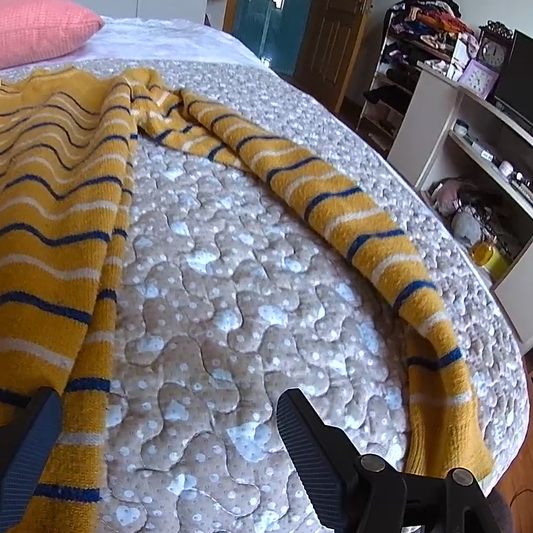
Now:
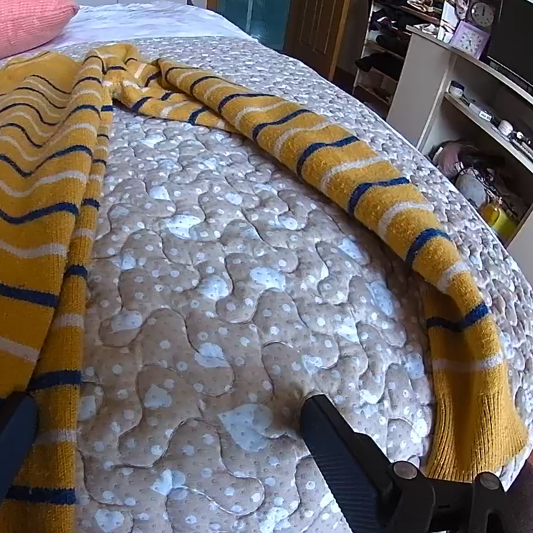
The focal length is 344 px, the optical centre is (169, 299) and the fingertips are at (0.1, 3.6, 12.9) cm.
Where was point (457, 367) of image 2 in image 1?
[431, 401]
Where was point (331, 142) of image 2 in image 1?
[337, 192]
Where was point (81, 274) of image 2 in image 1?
[112, 298]
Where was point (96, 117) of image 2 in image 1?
[125, 148]
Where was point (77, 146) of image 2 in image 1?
[109, 176]
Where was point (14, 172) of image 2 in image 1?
[49, 195]
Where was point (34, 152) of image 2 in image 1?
[65, 175]
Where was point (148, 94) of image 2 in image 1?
[171, 126]
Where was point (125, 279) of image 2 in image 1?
[149, 307]
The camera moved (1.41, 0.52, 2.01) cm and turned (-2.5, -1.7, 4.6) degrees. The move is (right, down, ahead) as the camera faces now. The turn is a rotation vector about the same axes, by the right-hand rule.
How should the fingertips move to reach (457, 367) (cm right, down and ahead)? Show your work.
Same point in image 1: (431, 401)
Lens distortion: too large to triangulate
Depth by eye ≈ 11.1 cm
Right of the camera ≈ 12.9 cm
Down from the camera ≈ 3.0 cm
From the fingertips = (right, down, depth) - fingertips = (12.9, 3.0, 11.1) - (0.1, 3.6, 12.9) = (12.8, -0.6, -1.8) cm
Would closing now pinch that exact spot? no
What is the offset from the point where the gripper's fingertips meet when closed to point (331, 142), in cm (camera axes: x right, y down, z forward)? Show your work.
Same point in image 1: (337, 192)
Lens distortion: too large to triangulate
Depth by eye ≈ 17.6 cm
Right of the camera ≈ 9.8 cm
Down from the camera ≈ -9.5 cm
From the fingertips = (right, down, depth) - fingertips = (9.8, -9.5, 17.6) - (0.1, 3.6, 12.9) = (9.7, -13.1, 4.7) cm
Would closing now pinch that exact spot? no
